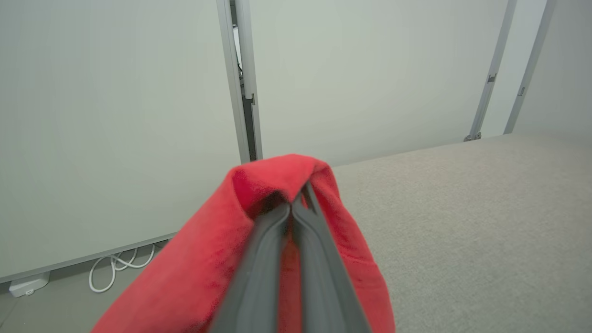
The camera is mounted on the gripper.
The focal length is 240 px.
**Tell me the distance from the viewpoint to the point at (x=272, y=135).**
758 mm

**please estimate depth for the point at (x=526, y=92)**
911 mm

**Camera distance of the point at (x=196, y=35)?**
564 mm

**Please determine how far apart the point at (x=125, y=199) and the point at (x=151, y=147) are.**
180 mm

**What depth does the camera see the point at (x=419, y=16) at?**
745 mm

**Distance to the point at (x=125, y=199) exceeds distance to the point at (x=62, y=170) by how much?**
94 mm

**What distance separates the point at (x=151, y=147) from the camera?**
634 mm

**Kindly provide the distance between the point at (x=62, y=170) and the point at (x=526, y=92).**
1603 mm

